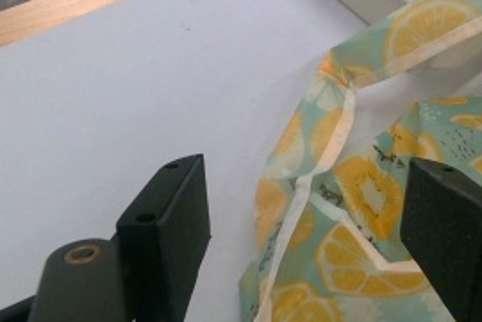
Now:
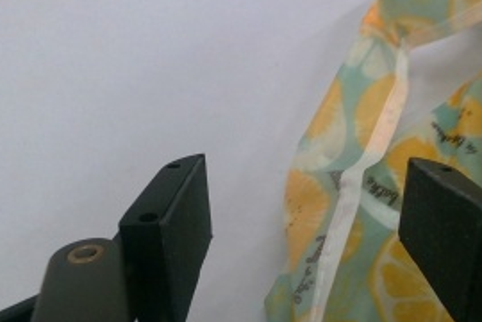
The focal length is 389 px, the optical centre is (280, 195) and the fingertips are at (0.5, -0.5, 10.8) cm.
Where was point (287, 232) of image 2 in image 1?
[256, 225]
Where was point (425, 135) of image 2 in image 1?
[368, 154]
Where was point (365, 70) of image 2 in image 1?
[319, 104]
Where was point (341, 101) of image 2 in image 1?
[300, 127]
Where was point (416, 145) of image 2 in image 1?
[360, 162]
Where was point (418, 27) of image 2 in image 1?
[362, 72]
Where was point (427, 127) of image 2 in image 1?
[370, 149]
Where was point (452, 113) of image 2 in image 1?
[390, 139]
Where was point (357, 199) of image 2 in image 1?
[307, 196]
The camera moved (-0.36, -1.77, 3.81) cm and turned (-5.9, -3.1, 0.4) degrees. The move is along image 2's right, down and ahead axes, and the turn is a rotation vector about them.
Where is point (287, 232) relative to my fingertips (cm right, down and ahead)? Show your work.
Same point in image 1: (256, 225)
Lens distortion: small
Corrected for the turn = (256, 225) rotated by (5.9, 3.1, -0.4) degrees = (277, 185)
Parallax in y = 185 − 232 = -47 px
Pixels from centre = 185 − 195 = -10 px
Depth = (focal length × move down − pixels from centre × move ahead) ÷ parallax = (389 × (-1.77) − (-10) × 3.81) ÷ (-47) = (-688.53 − (-38.1)) ÷ (-47) = -650.43 ÷ (-47) = 13.8 cm
Right of the camera = (x − centre x) × depth ÷ focal length = (287 − 280) × 13.8 ÷ 389 = 0.2 cm
Down from the camera = (y − centre y) × depth ÷ focal length = (232 − 195) × 13.8 ÷ 389 = 1.3 cm
From the fingertips = (right, down, depth) − fingertips = (0.2, 1.3, 13.8) − (0.5, -0.5, 10.8) = (-0.3, 1.8, 3.0) cm
Between the fingers? no
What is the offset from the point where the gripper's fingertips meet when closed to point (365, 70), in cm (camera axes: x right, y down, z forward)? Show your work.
Same point in image 1: (319, 104)
Lens distortion: small
Corrected for the turn = (319, 104) rotated by (5.9, 3.1, -0.4) degrees = (341, 59)
Parallax in x = 341 − 365 = -24 px
Pixels from centre = 341 − 280 = 61 px
Depth = (focal length × move right − pixels from centre × move ahead) ÷ parallax = (389 × (-0.36) − 61 × 3.81) ÷ (-24) = (-140.04 − 232.41) ÷ (-24) = -372.45 ÷ (-24) = 15.5 cm
Right of the camera = (x − centre x) × depth ÷ focal length = (365 − 280) × 15.5 ÷ 389 = 3.4 cm
Down from the camera = (y − centre y) × depth ÷ focal length = (70 − 195) × 15.5 ÷ 389 = -5.0 cm
From the fingertips = (right, down, depth) − fingertips = (3.4, -5.0, 15.5) − (0.5, -0.5, 10.8) = (2.9, -4.5, 4.7) cm
Between the fingers? no
